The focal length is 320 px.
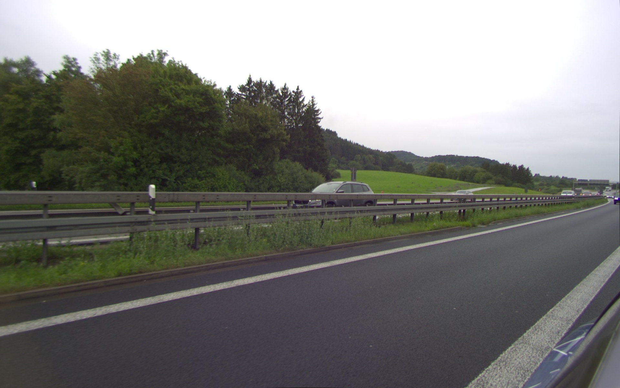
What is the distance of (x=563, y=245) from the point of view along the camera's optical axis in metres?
9.04

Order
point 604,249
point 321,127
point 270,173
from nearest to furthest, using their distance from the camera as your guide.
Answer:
point 604,249 → point 270,173 → point 321,127

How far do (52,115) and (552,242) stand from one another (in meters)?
34.5

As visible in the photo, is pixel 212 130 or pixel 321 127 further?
pixel 321 127

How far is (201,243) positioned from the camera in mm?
7523

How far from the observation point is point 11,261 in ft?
17.8

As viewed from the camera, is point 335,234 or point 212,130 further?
point 212,130

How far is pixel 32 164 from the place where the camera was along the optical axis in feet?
99.5

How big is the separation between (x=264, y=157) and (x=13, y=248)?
76.6 ft

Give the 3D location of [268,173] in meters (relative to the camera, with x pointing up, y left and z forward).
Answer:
(1.46, 3.38, 28.71)

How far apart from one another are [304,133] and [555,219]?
1739 inches

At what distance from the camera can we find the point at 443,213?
49.9ft

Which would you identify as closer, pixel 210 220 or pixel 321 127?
pixel 210 220

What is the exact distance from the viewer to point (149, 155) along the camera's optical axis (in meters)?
21.9

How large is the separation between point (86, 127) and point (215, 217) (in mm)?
21487

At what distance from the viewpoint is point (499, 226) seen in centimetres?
1344

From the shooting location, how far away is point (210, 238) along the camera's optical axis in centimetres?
787

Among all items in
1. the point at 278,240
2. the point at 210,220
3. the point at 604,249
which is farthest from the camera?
the point at 604,249

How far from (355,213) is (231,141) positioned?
19.8 metres

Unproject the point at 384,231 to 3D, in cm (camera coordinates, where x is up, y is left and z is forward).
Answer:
(-125, -248, 1014)

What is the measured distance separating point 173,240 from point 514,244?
357 inches

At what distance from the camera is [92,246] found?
263 inches

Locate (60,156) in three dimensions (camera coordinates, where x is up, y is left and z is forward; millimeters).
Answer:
(2881, 21771, 28464)
